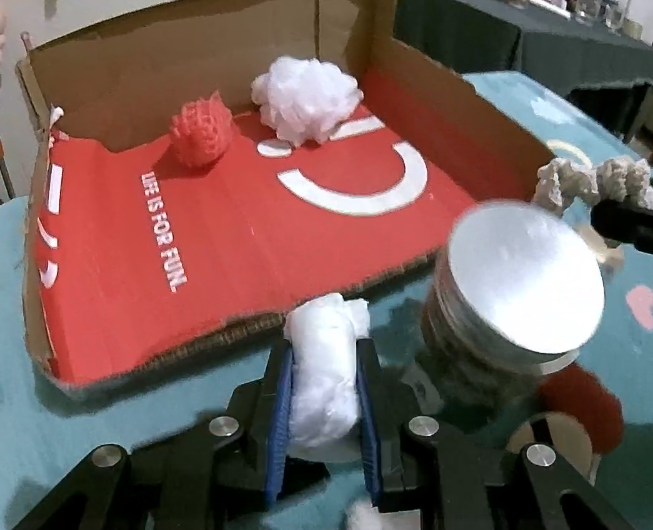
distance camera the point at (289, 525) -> about 160 millimeters
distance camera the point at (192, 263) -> about 255 millimeters
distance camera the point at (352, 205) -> about 296 millimeters
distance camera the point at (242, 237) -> about 270 millimeters
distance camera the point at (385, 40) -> about 362 millimeters
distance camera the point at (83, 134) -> about 302 millimeters
